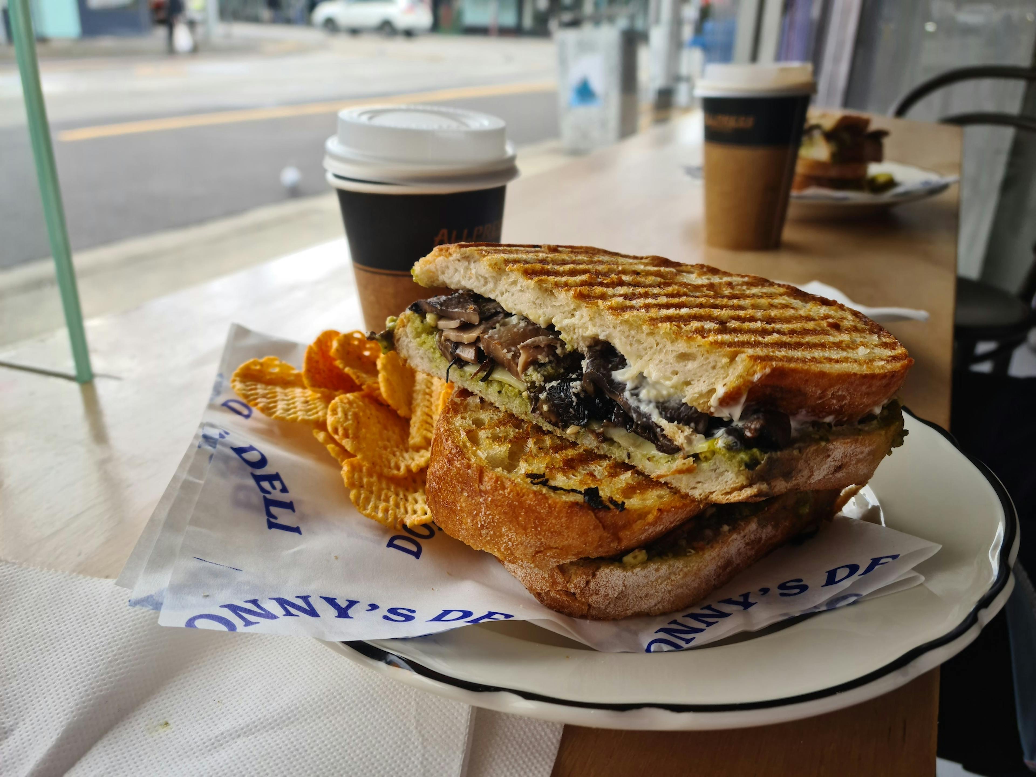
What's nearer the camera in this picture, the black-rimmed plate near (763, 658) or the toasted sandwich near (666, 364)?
the black-rimmed plate

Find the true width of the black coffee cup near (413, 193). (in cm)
9.7 centimetres

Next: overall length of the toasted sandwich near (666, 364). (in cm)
16.9 centimetres

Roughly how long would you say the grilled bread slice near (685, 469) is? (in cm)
15.5 centimetres

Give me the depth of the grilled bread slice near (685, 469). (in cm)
32.4 centimetres

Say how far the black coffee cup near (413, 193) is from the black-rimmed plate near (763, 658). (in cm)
24.0 centimetres

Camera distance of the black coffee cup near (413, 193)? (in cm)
43.0 centimetres

